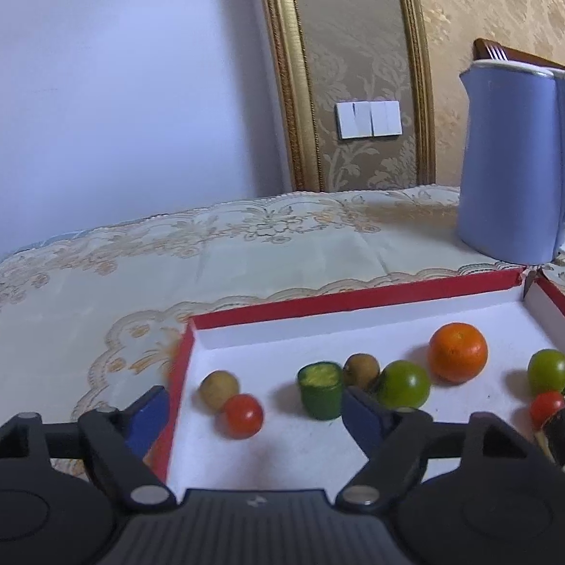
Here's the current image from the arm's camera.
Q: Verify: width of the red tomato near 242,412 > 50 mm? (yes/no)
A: no
